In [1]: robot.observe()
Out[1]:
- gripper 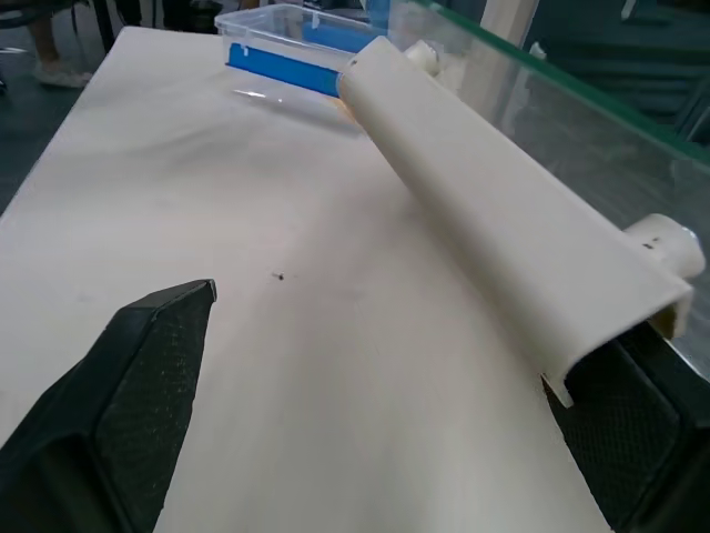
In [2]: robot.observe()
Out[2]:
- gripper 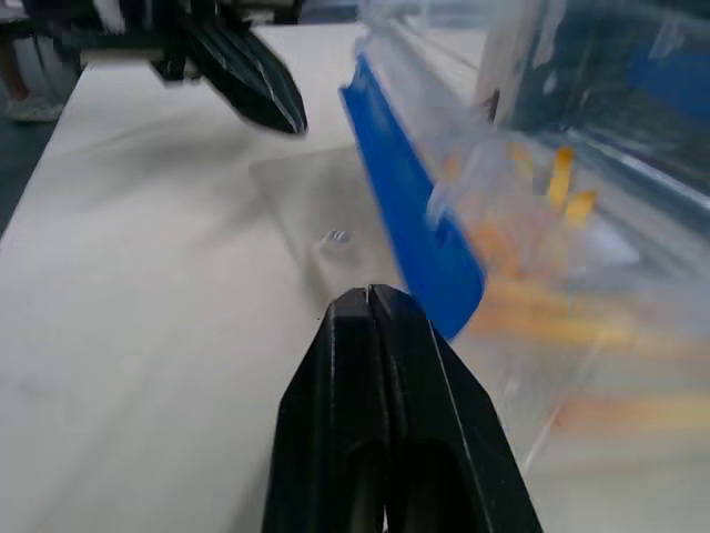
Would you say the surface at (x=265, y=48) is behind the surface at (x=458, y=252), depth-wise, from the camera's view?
Yes.
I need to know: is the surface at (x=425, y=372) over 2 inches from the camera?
Yes.
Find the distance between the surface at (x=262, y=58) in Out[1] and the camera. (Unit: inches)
15.2
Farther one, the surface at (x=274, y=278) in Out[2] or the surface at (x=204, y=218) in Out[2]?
surface at (x=204, y=218) in Out[2]
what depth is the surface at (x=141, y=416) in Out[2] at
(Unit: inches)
5.8
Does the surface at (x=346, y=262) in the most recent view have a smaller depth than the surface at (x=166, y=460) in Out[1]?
No.
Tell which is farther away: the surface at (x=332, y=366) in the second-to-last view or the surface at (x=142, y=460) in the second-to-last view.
surface at (x=332, y=366) in the second-to-last view
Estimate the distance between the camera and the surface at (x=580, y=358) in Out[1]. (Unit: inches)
2.8
